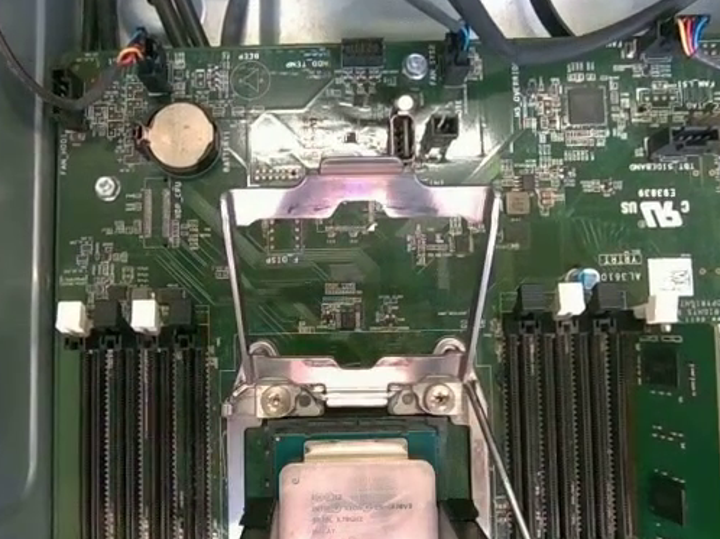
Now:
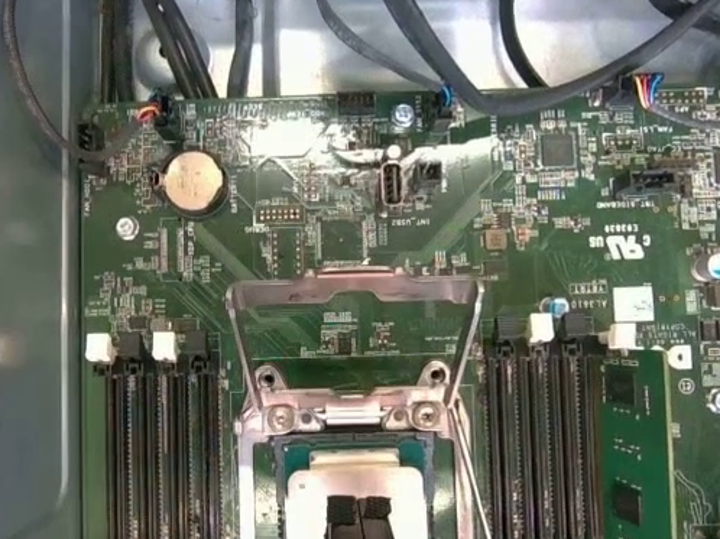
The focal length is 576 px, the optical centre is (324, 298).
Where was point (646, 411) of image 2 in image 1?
[692, 392]
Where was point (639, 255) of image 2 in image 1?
[677, 222]
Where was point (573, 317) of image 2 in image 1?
[606, 287]
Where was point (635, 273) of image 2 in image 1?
[672, 243]
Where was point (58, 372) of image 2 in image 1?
[27, 344]
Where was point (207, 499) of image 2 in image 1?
[192, 490]
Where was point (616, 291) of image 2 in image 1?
[651, 262]
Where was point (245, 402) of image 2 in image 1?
[236, 381]
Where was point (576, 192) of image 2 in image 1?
[606, 153]
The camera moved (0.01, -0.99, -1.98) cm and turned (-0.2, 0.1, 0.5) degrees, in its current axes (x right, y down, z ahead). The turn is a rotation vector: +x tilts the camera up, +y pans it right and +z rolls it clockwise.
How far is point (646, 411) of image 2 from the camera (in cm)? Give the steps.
In image 1: (692, 392)
Lens distortion: small
With the camera's turn undone = (692, 392) rotated by (0.2, -0.1, -0.5) degrees = (691, 387)
Parallax in x = 691 - 646 = 45 px
Pixels from centre = 691 - 324 = 367 px
Depth = (focal length * move right - pixels from centre * move ahead) / parallax = (576 * 0.01 - 367 * (-1.98)) / 45 = (5.76 - (-726.66)) / 45 = 732.42 / 45 = 16.3 cm
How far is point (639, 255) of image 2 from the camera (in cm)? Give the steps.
In image 1: (677, 222)
Lens distortion: small
With the camera's turn undone = (677, 222) rotated by (0.2, -0.1, -0.5) degrees = (675, 217)
Parallax in y = 217 - 255 = -38 px
Pixels from centre = 217 - 298 = -81 px
Depth = (focal length * move down - pixels from centre * move ahead) / parallax = (576 * (-0.99) - (-81) * (-1.98)) / (-38) = (-570.24 - 160.38) / (-38) = -730.62 / (-38) = 19.2 cm
